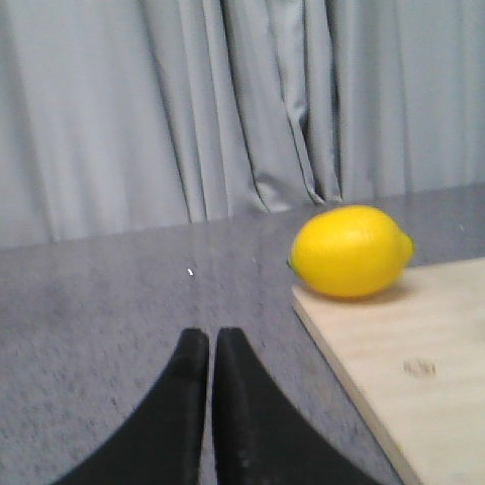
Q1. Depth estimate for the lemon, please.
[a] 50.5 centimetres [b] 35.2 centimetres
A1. [b]

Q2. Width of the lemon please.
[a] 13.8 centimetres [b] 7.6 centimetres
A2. [b]

